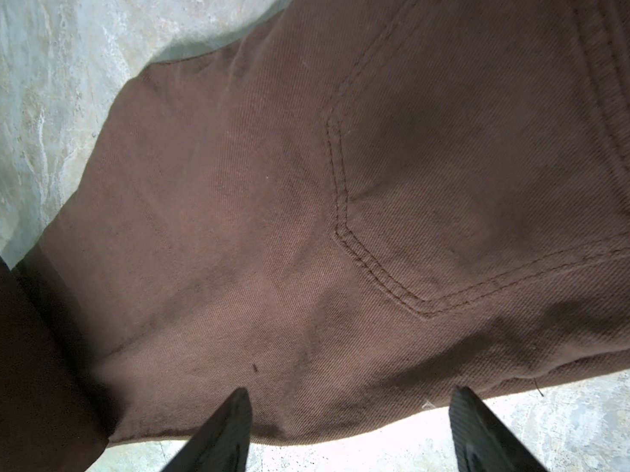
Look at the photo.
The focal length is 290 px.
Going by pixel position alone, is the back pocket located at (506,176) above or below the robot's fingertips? above
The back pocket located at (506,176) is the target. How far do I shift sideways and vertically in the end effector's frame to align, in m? 0.066 m to the right / 0.055 m up
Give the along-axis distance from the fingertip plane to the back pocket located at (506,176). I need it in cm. about 5.6 cm
